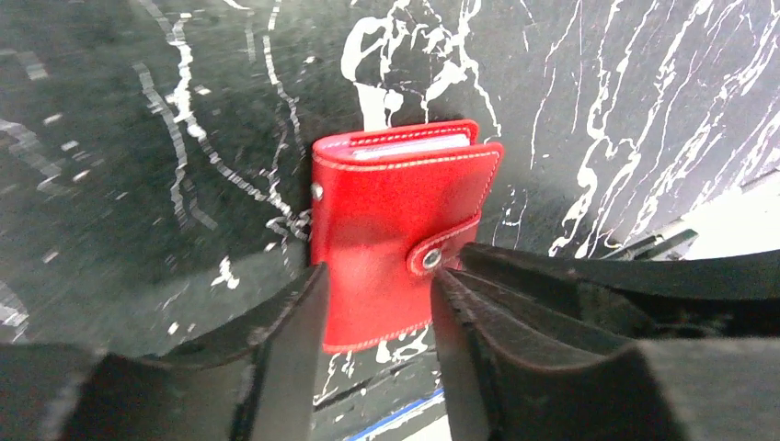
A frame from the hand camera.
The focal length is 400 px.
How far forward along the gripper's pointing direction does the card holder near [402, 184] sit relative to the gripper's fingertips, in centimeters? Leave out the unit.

2.4

